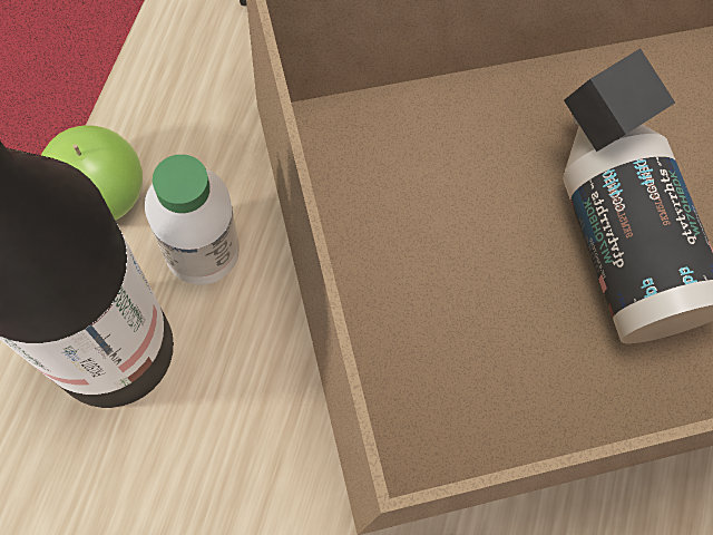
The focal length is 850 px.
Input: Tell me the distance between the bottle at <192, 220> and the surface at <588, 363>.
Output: 26.7 centimeters.
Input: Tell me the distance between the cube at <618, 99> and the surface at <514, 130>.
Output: 11.9 centimeters.
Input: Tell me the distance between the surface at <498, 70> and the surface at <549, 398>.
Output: 24.2 centimeters.
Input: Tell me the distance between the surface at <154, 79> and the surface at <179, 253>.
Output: 16.7 centimeters.
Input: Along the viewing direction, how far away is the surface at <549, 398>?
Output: 53.7 centimeters.
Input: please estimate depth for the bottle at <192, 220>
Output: 47.6 centimeters.
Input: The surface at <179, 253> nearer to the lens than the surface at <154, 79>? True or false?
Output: True.
